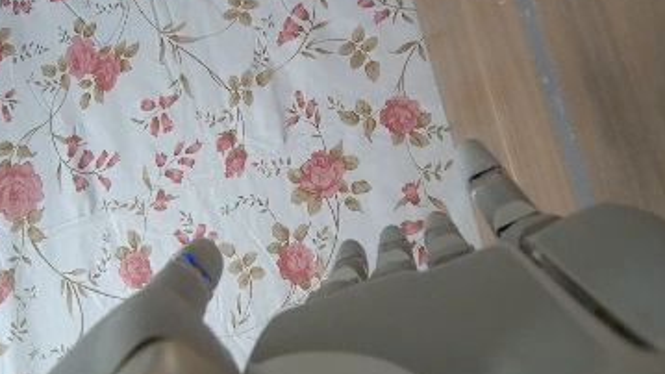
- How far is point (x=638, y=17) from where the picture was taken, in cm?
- 17.1 cm
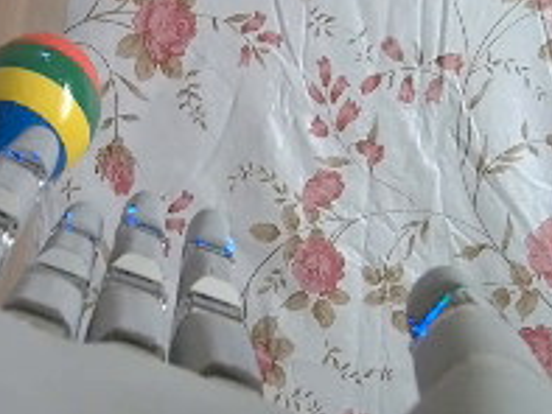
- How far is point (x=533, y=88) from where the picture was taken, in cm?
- 63.2 cm
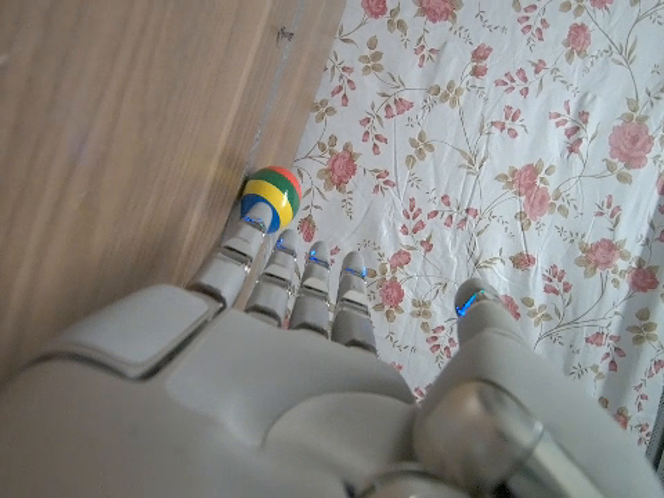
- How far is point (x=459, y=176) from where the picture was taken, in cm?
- 60.3 cm
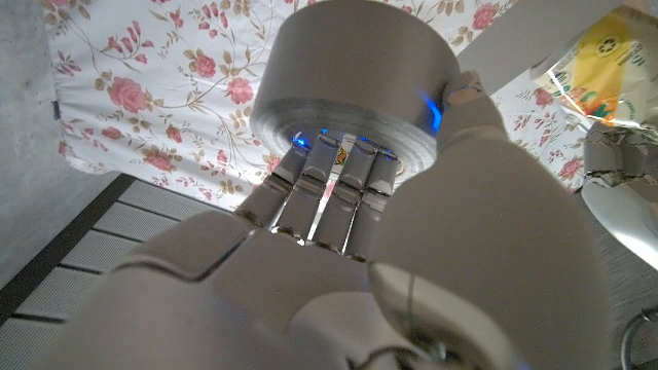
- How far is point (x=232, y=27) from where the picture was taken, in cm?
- 50.1 cm
